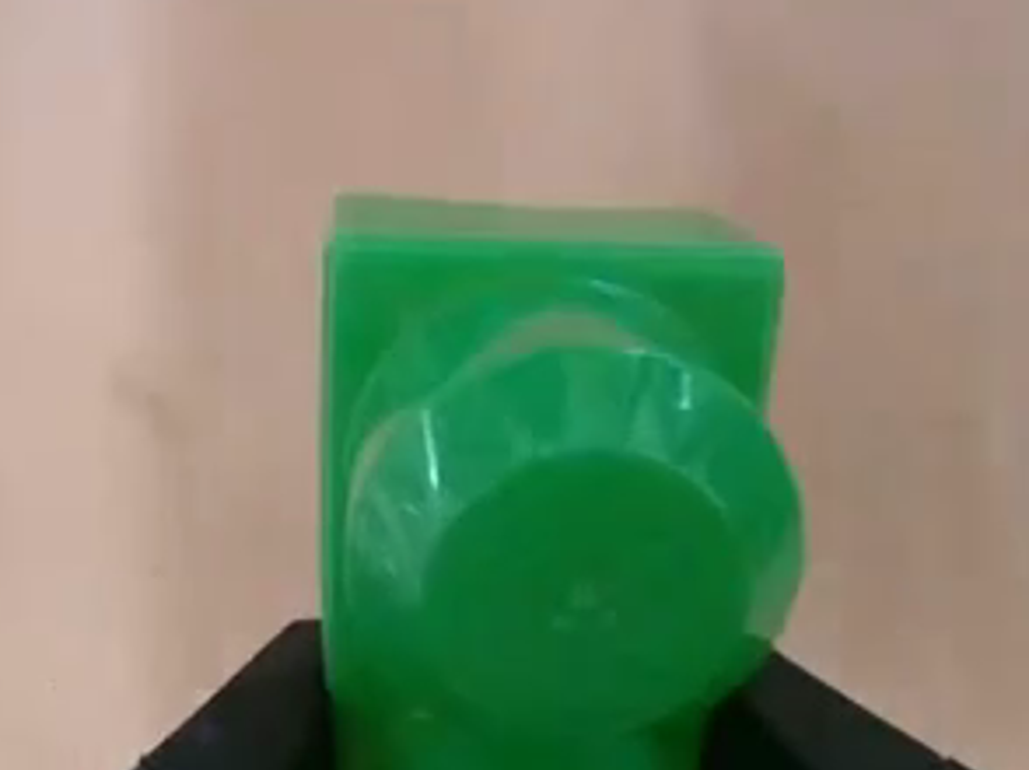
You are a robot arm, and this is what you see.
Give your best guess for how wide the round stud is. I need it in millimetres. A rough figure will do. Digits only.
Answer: 30
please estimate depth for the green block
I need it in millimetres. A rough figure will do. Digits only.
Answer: 74
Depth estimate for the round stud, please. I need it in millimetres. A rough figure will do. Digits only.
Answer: 72
